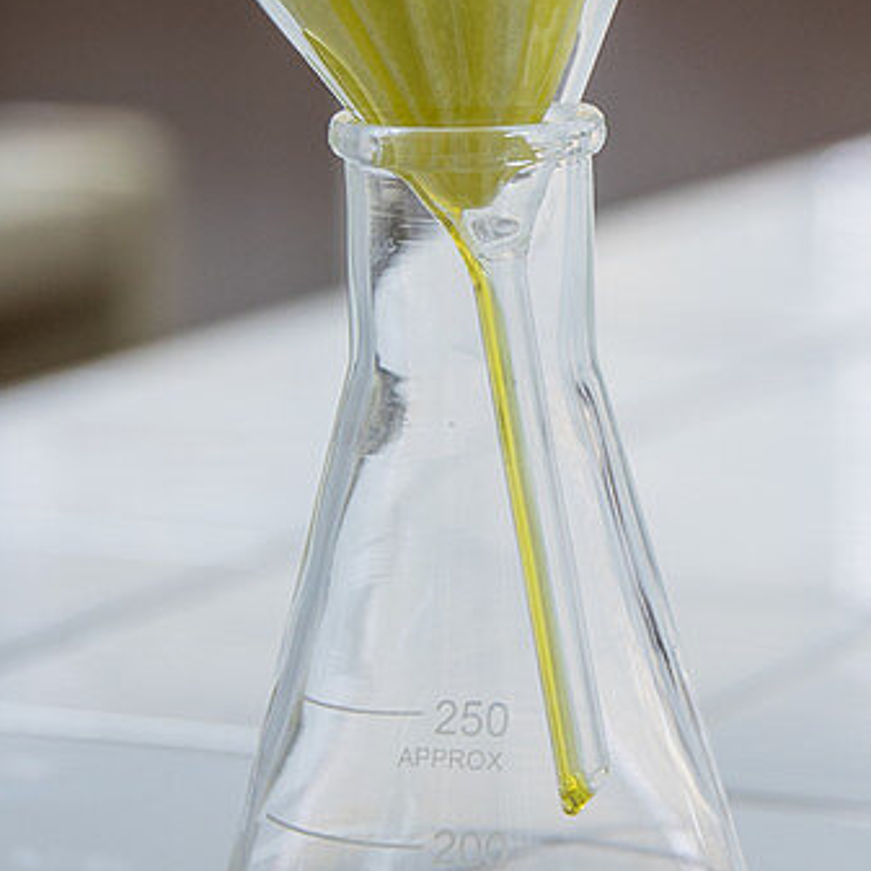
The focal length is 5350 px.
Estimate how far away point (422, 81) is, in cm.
75.6
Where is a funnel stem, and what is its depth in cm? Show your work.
Location: (536, 518)
Edge pixels: (451, 215), (585, 802)
Size in pixels = √((585 − 451)² + (802 − 215)²) = 602 px
Physical size ≈ 8.8 cm
Depth = focal length × physical size / size in pixels = 5350 × 8.8 / 602 = 78.2 cm
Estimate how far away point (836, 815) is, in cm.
95.3
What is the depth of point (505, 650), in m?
0.788
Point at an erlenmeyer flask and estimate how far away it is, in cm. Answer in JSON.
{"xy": [440, 748], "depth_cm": 78.8}
